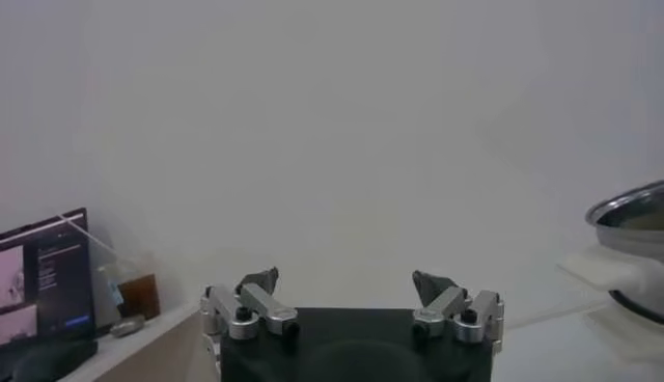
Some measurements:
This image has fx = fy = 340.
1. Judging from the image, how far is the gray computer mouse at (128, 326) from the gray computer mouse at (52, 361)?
135 millimeters
